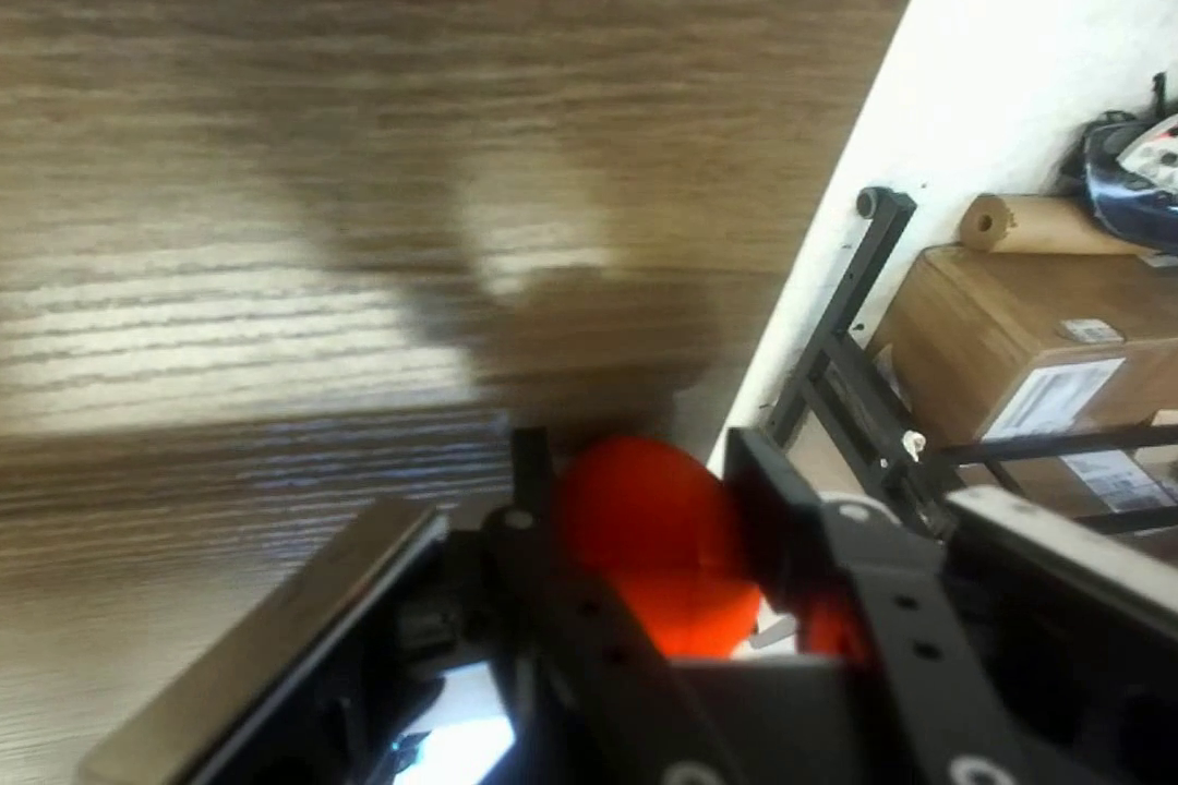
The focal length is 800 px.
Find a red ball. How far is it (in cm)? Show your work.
Pixel: (646, 514)
Edge pixels: (583, 451), (751, 633)
Size in pixels = sqrt((751 - 583)^2 + (633 - 451)^2) = 248 px
Physical size: about 4.8 cm
Distance = focal length * physical size / size in pixels = 800 * 4.8 / 248 = 15.5 cm
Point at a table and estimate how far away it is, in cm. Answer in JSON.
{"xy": [91, 164], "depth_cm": 11.0}
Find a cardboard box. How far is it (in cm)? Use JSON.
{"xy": [984, 328], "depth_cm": 96.9}
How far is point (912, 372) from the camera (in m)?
1.073
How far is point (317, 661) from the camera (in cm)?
9.2
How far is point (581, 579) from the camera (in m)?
0.102
